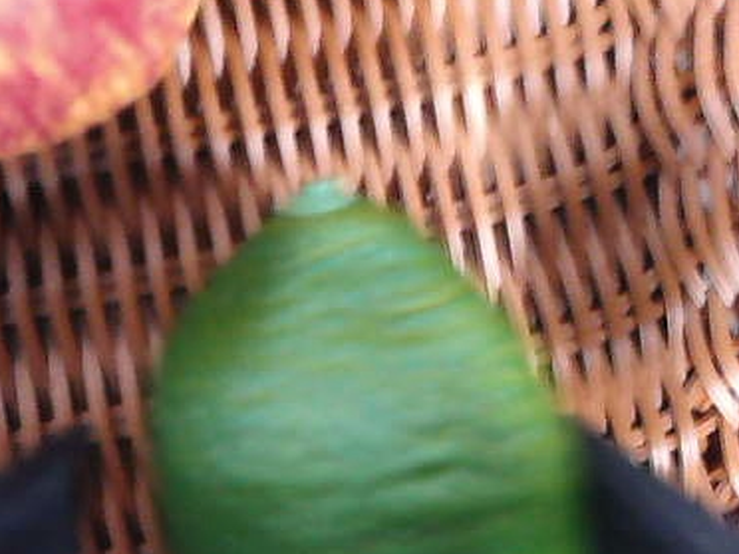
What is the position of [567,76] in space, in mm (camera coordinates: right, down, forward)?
(33, -34, 152)

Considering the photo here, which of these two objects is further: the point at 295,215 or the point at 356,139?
the point at 356,139

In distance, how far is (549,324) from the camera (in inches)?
6.12

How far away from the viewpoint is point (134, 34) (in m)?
0.100

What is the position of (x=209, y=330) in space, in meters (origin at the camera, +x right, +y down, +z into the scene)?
(-0.019, 0.006, 0.108)

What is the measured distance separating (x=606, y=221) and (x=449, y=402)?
6.6 centimetres

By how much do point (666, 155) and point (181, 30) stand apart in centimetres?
8.3

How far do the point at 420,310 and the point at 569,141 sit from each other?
63 mm

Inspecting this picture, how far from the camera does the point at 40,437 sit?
148mm

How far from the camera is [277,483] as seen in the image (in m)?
0.099

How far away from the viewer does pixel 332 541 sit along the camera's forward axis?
98 mm

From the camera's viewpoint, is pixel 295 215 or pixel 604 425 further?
pixel 604 425

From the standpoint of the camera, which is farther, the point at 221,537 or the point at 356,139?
the point at 356,139

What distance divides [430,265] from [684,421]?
7.3cm

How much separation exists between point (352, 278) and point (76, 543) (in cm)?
4.8

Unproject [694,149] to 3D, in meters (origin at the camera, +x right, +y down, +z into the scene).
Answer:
(0.052, -0.020, 0.146)

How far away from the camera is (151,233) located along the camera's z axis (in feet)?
0.484

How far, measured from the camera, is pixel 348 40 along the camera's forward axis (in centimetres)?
14.9

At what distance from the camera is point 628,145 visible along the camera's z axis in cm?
15.4

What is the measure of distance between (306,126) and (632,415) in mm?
74

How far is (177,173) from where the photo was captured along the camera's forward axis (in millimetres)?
147
